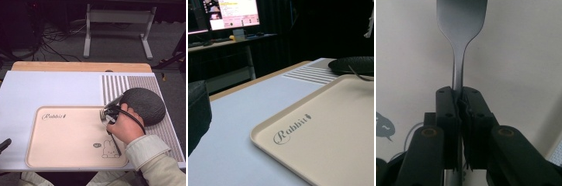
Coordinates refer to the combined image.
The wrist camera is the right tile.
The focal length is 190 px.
camera to the metal fork at (x=461, y=26) distance pls
Tell me briefly. Answer: 84 mm from the camera.
In terms of distance to the camera, which is greater: pixel (x=511, y=72) or pixel (x=450, y=110)? Answer in a sentence. Answer: It would be pixel (x=511, y=72).
Can you tell me which is farther away, pixel (x=487, y=157) or pixel (x=436, y=28)? Answer in a sentence. Answer: Pixel (x=436, y=28) is deeper.
In terms of distance from the camera, by what margin does pixel (x=533, y=62) exceed pixel (x=481, y=125)? Tell me briefly. Answer: Roughly 55 mm farther from the camera.
Could you work out the distance between pixel (x=541, y=113) and pixel (x=533, y=62)? Answer in a sentence. Answer: The distance is about 35 mm.
Please tell me the depth of pixel (x=541, y=113) as seen from the camera. Tell me briefly. Answer: Close to 135 mm.
